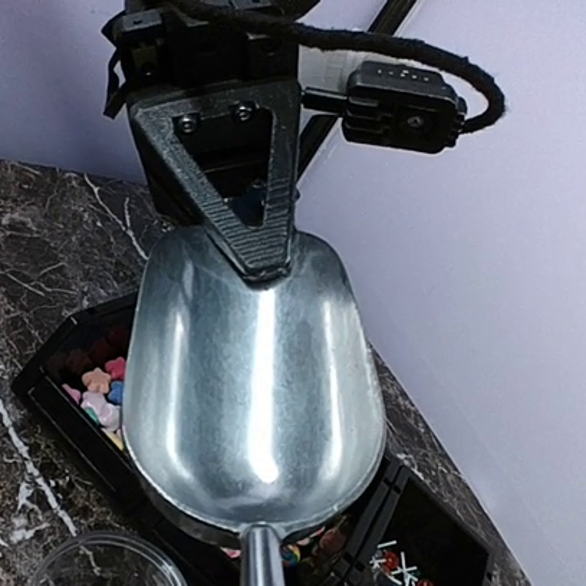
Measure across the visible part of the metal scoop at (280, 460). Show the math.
Actual size ~ 5.1 cm
Endpoints: (133, 454), (377, 465)
Apparent size = sqrt((377 - 133)**2 + (465 - 454)**2) = 244 px
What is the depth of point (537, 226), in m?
0.52
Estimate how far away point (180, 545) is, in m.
0.28
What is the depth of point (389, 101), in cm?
18.5
